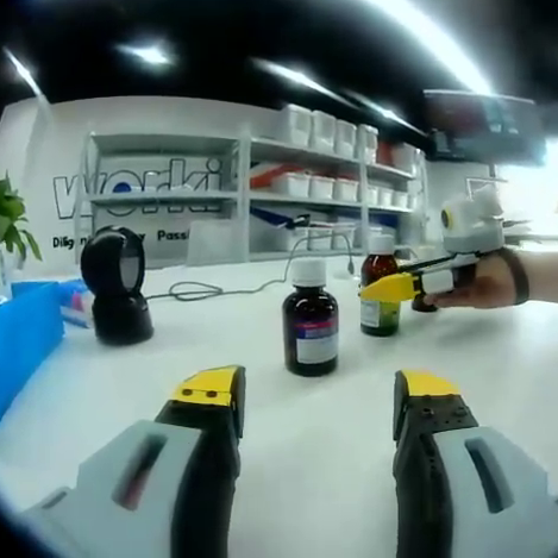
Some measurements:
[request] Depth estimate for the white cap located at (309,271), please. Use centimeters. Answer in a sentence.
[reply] From the viewpoint of this photo, the white cap located at (309,271) is 22.1 centimeters away.
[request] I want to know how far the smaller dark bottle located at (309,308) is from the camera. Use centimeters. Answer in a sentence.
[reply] The camera is separated from the smaller dark bottle located at (309,308) by 21.4 centimeters.
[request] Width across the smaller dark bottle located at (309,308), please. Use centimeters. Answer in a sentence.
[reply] Width-wise, the smaller dark bottle located at (309,308) comes in at 4.7 centimeters.
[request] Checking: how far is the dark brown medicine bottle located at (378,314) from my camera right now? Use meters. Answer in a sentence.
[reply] The estimated depth of the dark brown medicine bottle located at (378,314) from the camera is 0.292 meters.
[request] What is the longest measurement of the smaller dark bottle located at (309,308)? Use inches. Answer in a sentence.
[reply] Measured along its longest side, the smaller dark bottle located at (309,308) is about 4.2 inches.
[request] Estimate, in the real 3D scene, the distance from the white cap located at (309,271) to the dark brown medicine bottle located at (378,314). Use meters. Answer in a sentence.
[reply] From the white cap located at (309,271) to the dark brown medicine bottle located at (378,314) it is 0.120 meters.
